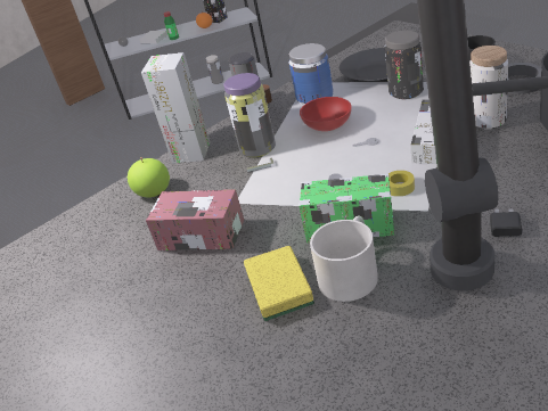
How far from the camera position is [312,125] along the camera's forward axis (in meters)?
1.258

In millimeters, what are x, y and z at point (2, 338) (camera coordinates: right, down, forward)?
(-385, 192, 979)

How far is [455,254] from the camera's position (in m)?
0.849

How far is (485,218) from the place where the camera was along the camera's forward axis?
0.976 meters

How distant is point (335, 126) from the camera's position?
49.43 inches

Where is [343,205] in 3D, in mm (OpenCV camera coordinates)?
(106, 0, 961)

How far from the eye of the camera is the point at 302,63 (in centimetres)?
132.5

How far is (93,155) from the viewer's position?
2867mm

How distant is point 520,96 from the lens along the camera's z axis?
4.127ft

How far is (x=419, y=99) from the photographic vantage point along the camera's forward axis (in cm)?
132.1

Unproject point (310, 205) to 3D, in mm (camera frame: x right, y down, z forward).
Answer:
(56, 0, 967)

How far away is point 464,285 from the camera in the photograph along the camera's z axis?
85.1 centimetres
